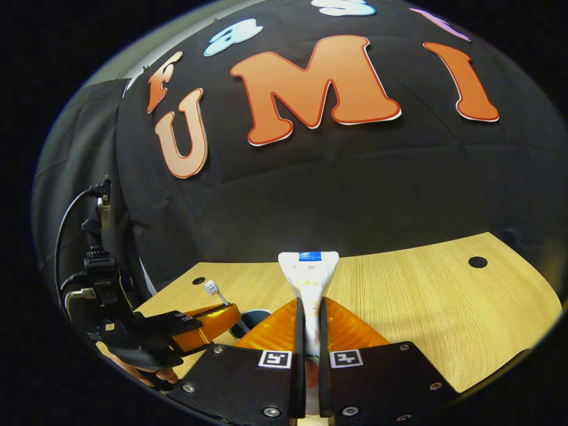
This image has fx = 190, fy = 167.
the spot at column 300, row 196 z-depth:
467 mm
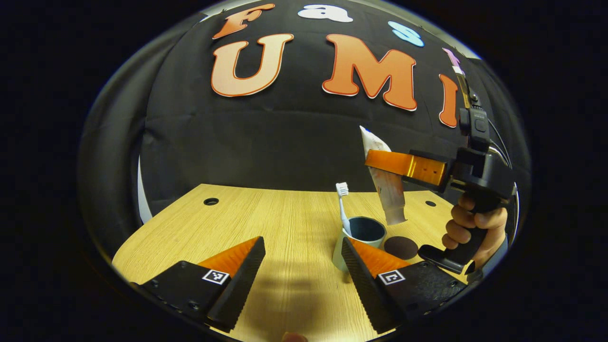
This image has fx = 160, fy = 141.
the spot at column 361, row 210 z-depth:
457 mm
